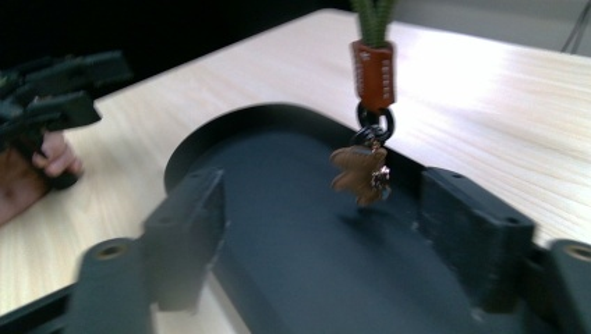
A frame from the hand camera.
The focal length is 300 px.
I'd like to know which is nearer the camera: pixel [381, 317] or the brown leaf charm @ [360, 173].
pixel [381, 317]

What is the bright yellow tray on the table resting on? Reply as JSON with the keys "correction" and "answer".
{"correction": "The tray is black or dark grey, not bright yellow.", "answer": "It rests on a light wooden surface."}

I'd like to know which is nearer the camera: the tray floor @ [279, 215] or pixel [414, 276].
pixel [414, 276]

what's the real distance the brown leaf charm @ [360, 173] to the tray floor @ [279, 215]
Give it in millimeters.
73 mm

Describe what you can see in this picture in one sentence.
A keychain with a brown charm and a green cord hangs over a dark tray on a light wooden table, with black gripper jaws in the foreground and a hand holding a black device at the left.

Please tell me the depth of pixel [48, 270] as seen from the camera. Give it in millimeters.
230 mm

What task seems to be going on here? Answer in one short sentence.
A keychain seems to be being put into or lifted out of a tray.

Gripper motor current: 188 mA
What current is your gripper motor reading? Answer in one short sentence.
My gripper motor current reads 188 mA.

